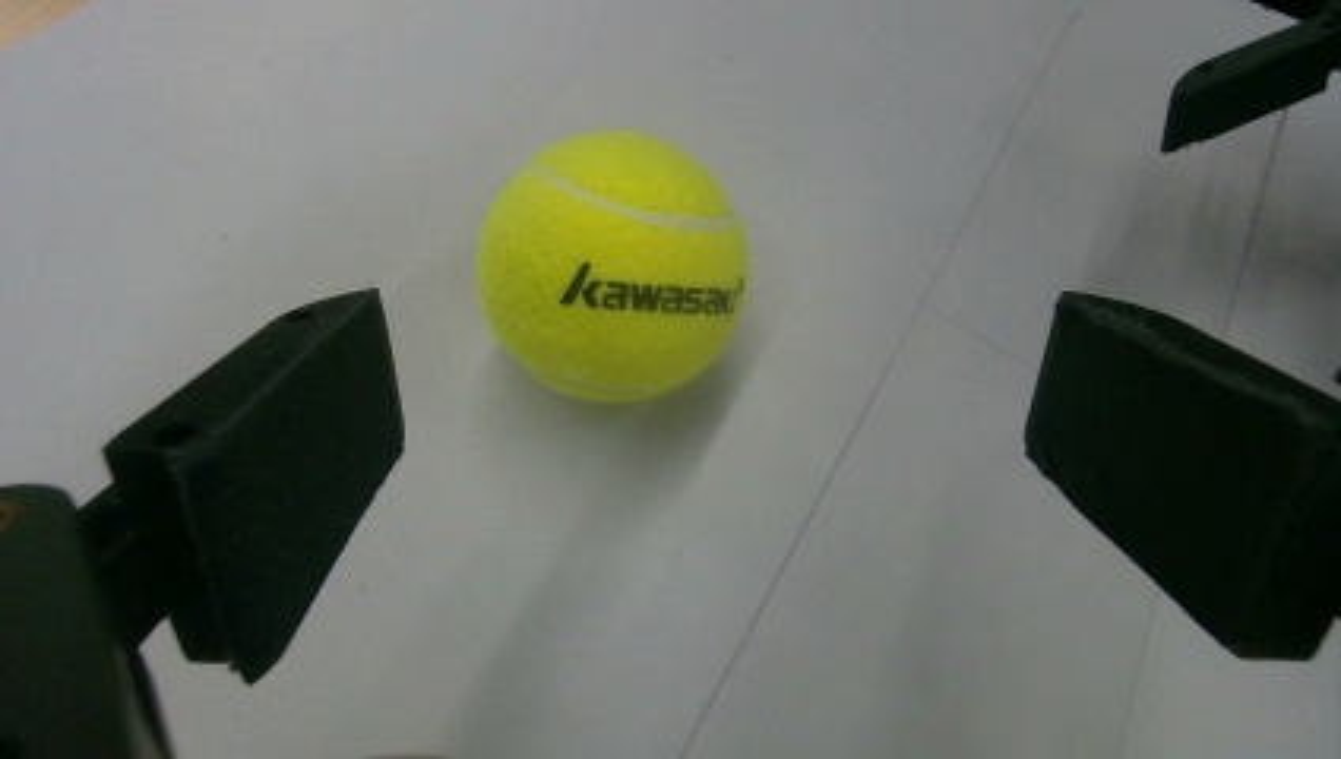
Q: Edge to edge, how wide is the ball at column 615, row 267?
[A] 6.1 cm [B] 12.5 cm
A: A
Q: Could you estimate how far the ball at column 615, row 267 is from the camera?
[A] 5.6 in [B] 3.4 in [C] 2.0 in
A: A
